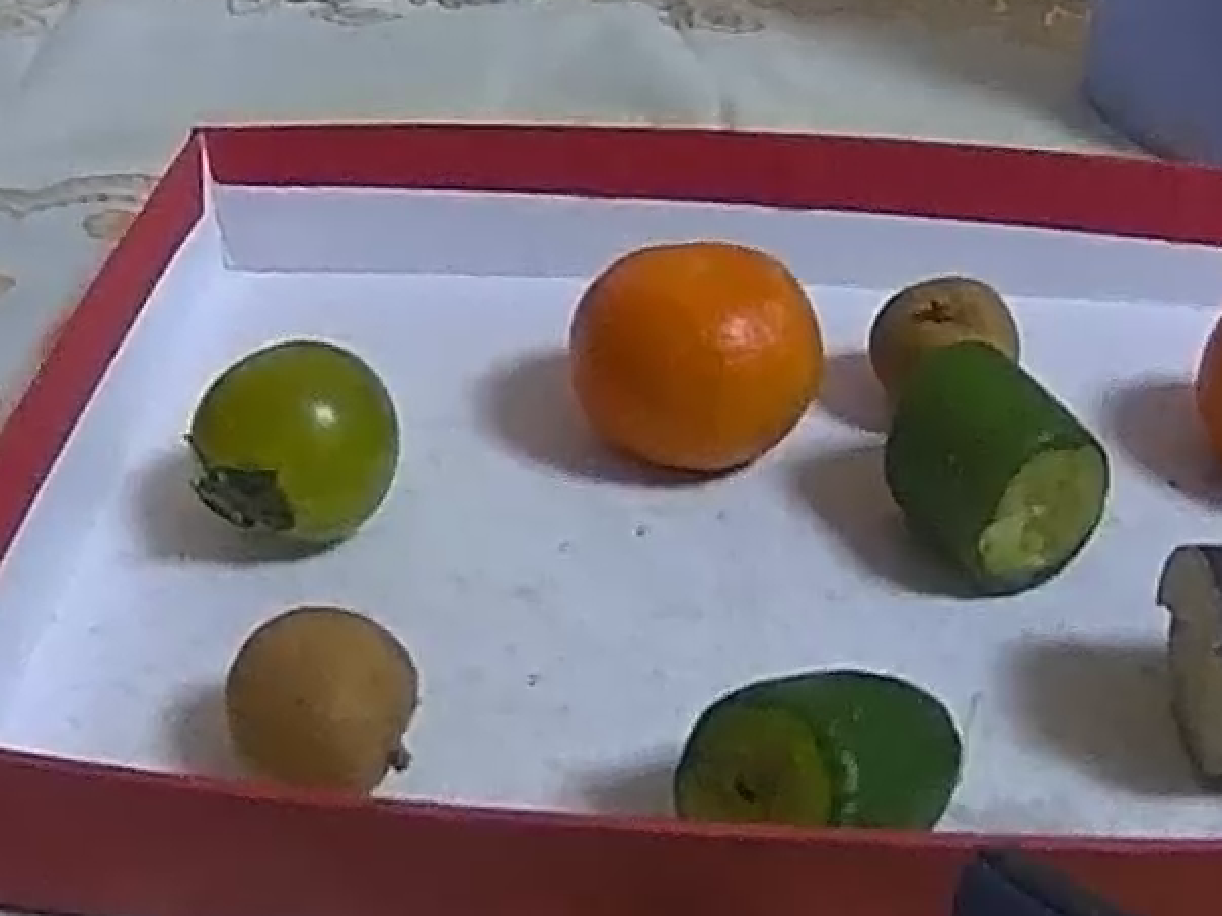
distance camera to the small brown fruit @ (317, 694) - 19.9cm
breadth of the round green fruit @ (294, 438) - 3.4cm
